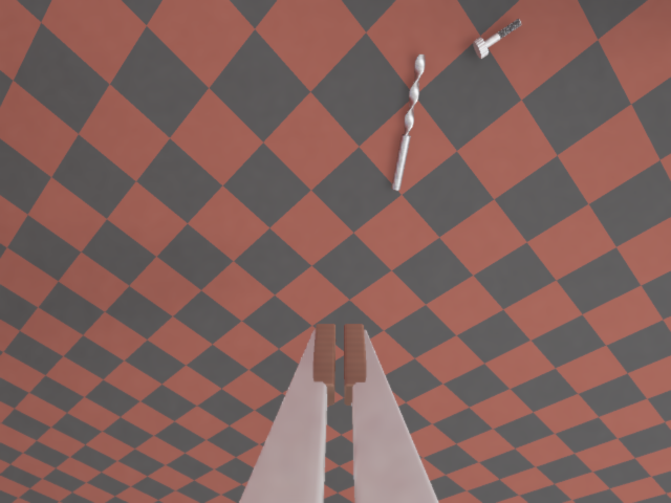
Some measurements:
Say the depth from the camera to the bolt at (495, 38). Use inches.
5.3 inches
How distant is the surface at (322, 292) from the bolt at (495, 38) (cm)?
14.9 centimeters
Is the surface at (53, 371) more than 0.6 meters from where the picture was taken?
No
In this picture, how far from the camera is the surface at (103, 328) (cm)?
23.8 centimeters
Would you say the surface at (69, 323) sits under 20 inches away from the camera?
Yes
